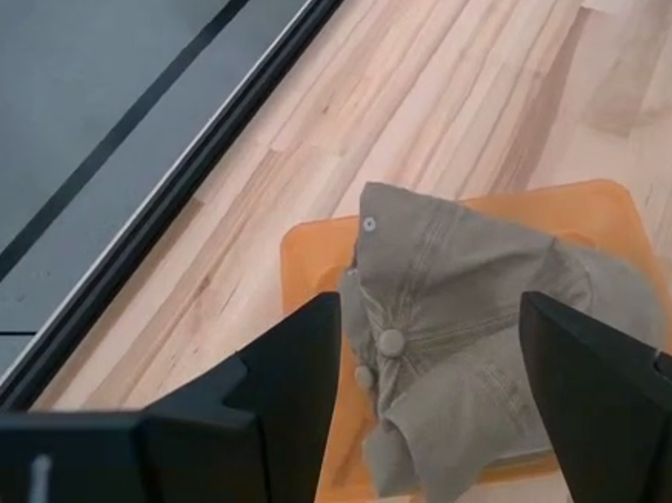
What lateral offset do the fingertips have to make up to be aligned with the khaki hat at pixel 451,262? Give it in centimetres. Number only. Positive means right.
2.4

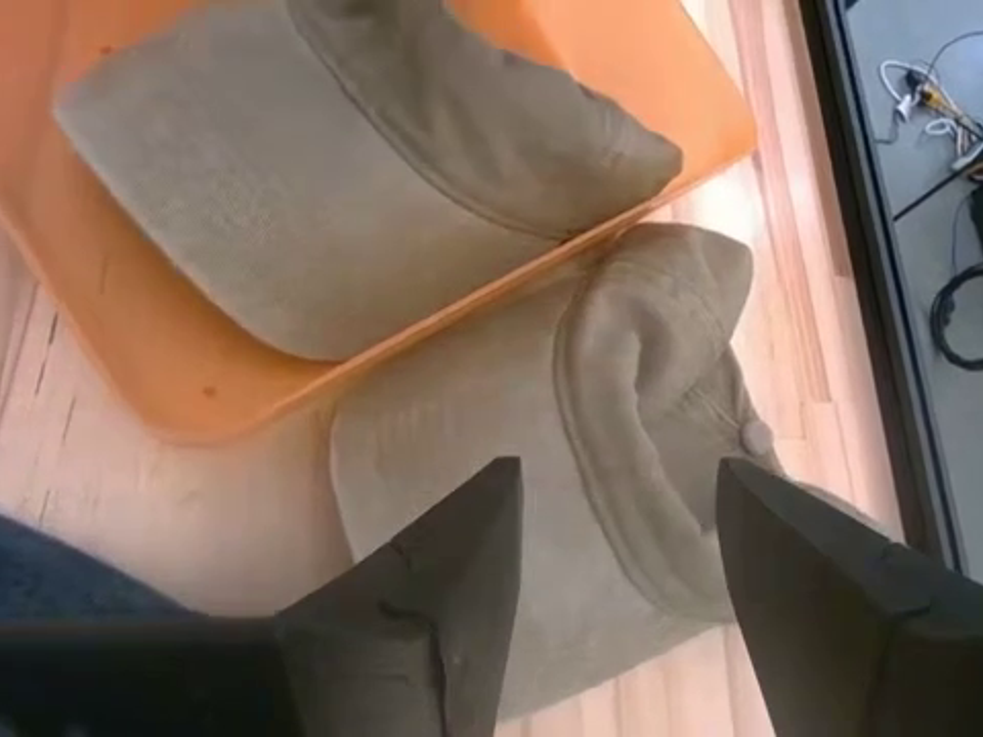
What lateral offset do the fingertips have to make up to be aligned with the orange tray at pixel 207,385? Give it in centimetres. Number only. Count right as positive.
-12.6

